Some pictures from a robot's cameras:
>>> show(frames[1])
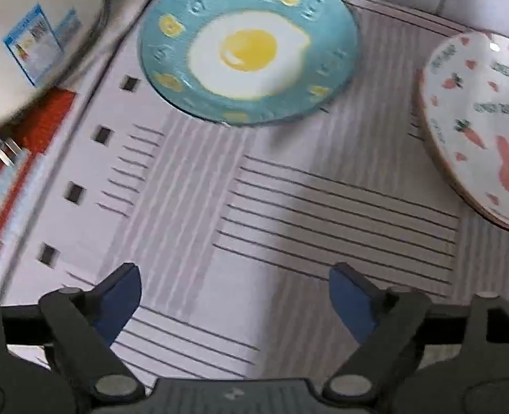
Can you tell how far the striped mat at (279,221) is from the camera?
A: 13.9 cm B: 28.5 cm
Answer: B
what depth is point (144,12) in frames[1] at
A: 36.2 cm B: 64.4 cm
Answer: A
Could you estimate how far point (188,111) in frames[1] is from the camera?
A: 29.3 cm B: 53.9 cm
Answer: A
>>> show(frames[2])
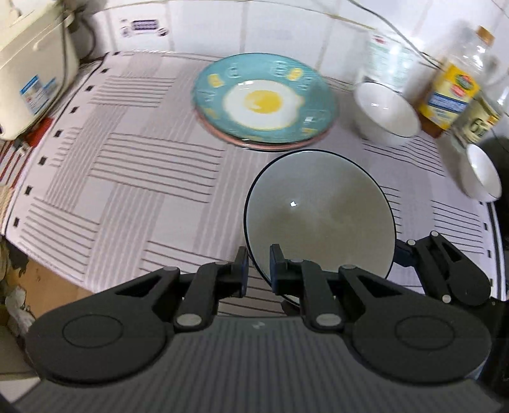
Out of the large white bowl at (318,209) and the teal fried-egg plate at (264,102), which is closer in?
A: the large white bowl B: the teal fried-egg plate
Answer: A
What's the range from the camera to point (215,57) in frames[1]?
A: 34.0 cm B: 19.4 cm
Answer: A
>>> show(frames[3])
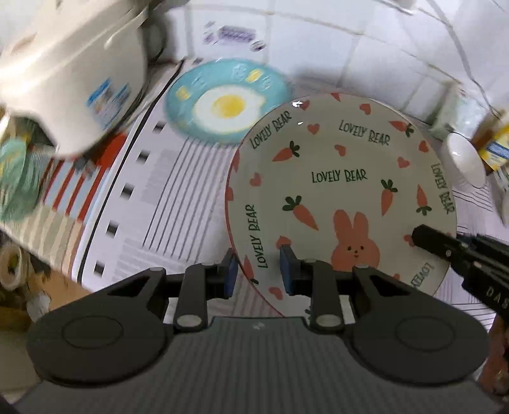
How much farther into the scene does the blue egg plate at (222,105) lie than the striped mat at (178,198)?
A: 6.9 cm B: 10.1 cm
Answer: A
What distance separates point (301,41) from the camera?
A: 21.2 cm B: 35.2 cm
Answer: B
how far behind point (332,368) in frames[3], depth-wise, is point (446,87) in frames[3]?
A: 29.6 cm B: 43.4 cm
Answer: A
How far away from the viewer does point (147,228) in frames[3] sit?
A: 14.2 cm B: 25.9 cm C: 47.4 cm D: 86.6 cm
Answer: B
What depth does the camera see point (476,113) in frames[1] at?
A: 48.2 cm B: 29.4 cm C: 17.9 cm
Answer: B
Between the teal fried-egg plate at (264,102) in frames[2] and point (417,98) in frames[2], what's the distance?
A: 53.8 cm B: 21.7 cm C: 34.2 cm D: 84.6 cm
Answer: C
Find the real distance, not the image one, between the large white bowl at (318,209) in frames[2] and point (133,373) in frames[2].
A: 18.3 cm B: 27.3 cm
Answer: A
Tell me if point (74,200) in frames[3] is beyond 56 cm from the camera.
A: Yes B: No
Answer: B
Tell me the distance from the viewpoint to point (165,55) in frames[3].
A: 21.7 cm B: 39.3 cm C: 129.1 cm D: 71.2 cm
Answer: B
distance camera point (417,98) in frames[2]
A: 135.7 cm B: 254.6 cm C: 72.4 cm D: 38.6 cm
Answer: D
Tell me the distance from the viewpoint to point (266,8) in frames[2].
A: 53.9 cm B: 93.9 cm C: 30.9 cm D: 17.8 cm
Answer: C
